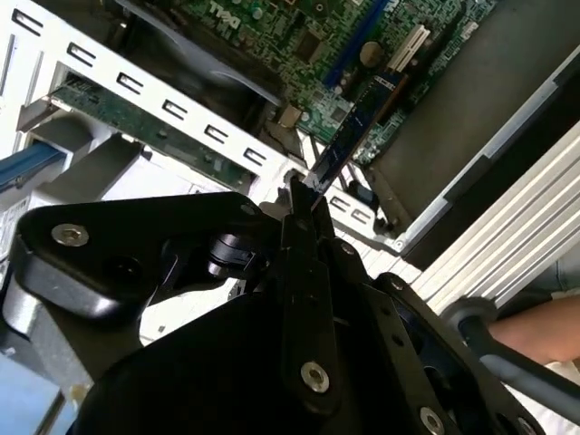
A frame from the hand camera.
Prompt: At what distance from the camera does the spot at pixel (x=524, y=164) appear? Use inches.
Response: about 7.6 inches

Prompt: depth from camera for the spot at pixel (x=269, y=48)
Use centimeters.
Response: about 30.1 centimeters

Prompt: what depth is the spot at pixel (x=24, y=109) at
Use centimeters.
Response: about 21.9 centimeters

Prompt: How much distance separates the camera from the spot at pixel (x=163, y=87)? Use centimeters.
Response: about 16.5 centimeters

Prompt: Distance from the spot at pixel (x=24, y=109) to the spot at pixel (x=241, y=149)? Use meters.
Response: about 0.147 meters

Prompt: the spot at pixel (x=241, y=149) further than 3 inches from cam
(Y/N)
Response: Y

